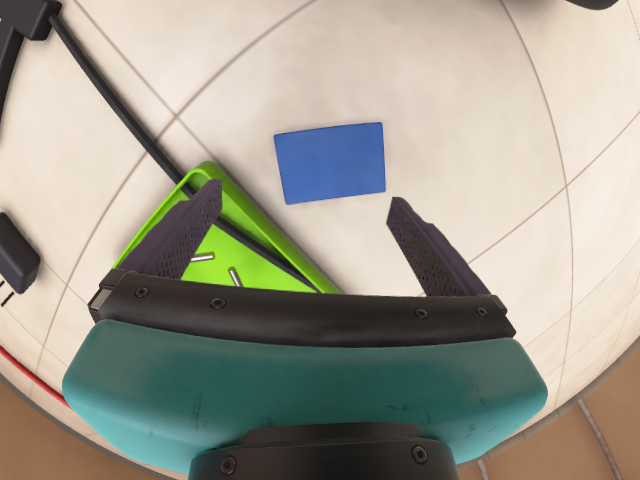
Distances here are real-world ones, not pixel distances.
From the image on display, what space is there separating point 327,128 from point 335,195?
0.065 metres

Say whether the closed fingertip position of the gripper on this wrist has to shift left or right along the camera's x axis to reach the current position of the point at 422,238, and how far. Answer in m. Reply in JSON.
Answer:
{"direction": "right", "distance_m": 0.069}

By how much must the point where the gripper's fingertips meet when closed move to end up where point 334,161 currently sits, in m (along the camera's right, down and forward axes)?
(0.023, -0.043, 0.041)

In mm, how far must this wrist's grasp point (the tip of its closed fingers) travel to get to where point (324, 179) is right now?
58

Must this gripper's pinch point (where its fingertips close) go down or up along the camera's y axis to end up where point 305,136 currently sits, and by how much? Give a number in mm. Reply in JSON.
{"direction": "up", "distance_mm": 63}

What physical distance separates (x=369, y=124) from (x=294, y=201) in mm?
101

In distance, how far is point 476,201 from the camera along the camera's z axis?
0.918 feet

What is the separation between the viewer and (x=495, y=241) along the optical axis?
0.309 m

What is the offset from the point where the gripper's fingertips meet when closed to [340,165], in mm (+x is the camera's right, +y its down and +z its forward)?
(29, -40, 43)

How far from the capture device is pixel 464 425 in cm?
4.6

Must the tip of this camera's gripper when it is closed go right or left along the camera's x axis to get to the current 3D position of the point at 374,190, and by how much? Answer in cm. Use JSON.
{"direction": "right", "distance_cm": 6.3}

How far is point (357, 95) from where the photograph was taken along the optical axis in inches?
8.75

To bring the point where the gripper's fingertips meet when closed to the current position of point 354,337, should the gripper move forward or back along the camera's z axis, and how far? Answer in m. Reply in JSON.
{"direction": "back", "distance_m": 0.139}

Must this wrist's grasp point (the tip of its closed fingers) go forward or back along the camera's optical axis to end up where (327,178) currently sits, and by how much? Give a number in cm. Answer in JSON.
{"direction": "forward", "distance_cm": 4.9}

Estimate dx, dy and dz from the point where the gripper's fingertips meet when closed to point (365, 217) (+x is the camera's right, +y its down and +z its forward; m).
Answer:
(0.057, 0.006, 0.077)

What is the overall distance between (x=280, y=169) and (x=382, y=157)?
0.096m

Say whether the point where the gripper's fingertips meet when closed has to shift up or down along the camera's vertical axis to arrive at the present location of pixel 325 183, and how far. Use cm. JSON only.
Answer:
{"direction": "up", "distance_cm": 2.4}

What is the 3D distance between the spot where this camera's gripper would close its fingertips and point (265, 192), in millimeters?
74

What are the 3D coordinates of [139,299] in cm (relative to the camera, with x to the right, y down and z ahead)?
(-5.1, 1.7, 6.5)

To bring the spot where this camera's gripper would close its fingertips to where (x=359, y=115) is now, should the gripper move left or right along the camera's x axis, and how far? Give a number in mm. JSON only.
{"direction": "right", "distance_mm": 45}
